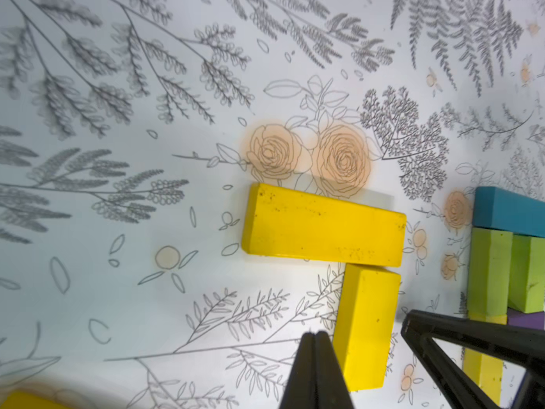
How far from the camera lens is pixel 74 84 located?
107 millimetres

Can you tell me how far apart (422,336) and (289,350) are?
79mm

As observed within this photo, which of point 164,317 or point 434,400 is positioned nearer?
point 164,317

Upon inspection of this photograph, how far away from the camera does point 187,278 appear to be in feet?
0.404

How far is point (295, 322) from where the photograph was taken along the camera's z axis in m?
0.141

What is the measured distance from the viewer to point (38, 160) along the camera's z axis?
0.347 feet

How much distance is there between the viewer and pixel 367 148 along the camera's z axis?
0.151 metres

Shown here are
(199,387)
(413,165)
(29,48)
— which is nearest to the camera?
(29,48)

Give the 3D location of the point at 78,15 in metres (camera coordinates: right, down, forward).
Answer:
(-0.070, -0.065, 0.106)

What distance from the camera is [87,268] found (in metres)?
0.112

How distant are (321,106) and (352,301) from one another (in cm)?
10.0

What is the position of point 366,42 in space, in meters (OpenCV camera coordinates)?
(0.056, -0.090, 0.147)

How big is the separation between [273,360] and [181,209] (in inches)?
3.32

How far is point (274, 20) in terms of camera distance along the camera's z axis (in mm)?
129

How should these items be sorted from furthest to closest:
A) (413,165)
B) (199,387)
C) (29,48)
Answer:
1. (413,165)
2. (199,387)
3. (29,48)

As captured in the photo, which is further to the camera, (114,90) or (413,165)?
(413,165)

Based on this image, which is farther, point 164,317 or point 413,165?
point 413,165

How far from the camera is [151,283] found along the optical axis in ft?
0.390

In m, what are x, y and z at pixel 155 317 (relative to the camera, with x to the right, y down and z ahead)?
(-0.047, 0.044, 0.120)

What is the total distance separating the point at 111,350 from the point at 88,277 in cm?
2.9

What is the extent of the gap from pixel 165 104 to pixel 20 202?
58 millimetres

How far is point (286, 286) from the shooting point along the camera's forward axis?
13.9cm

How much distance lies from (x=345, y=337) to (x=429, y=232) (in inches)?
3.59
